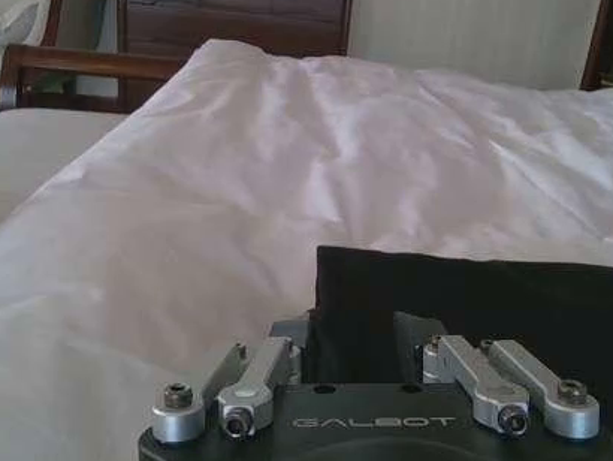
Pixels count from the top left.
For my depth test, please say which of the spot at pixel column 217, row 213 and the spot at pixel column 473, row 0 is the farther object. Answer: the spot at pixel column 473, row 0
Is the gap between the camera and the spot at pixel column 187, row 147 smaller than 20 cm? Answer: nope
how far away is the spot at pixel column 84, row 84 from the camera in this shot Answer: about 337 cm
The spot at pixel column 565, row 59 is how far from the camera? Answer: about 352 cm
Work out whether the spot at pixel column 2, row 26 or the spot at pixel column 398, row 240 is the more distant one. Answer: the spot at pixel column 2, row 26
